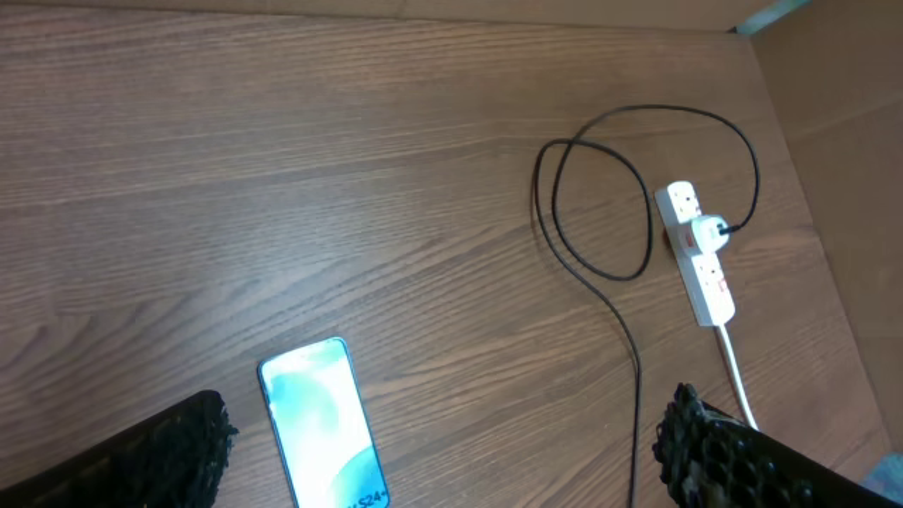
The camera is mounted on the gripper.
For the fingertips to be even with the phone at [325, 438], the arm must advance 0.213 meters.
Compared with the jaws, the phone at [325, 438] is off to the left.
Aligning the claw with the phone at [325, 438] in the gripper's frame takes 0.110 meters to the left and 0.243 meters down.
